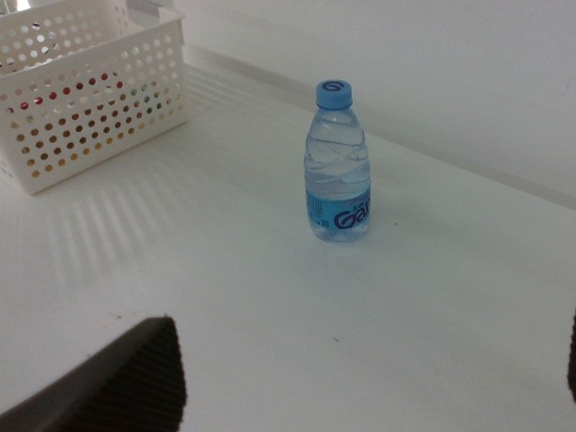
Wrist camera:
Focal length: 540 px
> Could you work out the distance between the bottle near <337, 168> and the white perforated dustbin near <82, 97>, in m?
Straight line: 0.331 m.
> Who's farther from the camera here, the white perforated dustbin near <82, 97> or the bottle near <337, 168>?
the white perforated dustbin
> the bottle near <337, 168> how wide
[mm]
About 63 mm.
